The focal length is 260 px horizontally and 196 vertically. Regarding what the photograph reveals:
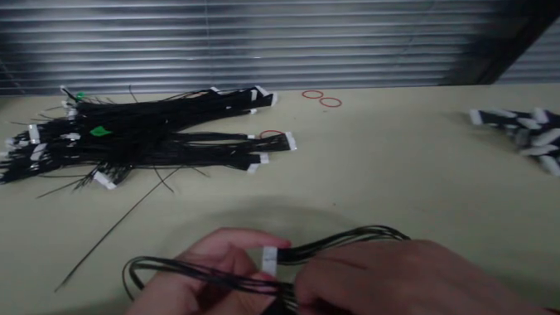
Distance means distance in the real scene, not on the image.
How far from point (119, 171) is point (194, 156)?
0.286 feet

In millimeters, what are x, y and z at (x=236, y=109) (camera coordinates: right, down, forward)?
(-66, -98, 396)

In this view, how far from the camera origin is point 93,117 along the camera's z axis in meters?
0.327

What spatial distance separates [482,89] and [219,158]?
0.560 metres

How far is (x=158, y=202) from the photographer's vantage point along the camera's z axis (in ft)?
0.849

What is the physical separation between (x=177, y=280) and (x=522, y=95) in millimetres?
681

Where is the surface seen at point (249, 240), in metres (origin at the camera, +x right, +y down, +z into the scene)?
(-0.021, 0.068, 0.177)

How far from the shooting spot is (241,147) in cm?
32.5

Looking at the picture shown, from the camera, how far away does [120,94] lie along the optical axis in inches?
16.28

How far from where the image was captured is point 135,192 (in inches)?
10.20

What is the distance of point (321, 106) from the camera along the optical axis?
458 millimetres

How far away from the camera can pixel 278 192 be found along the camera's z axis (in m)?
0.294

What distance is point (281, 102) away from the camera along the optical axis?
0.448 meters

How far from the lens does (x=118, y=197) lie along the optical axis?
25.2 cm

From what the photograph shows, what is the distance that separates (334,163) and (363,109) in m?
0.185

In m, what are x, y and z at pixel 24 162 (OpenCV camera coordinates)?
(-0.288, 0.012, 0.251)
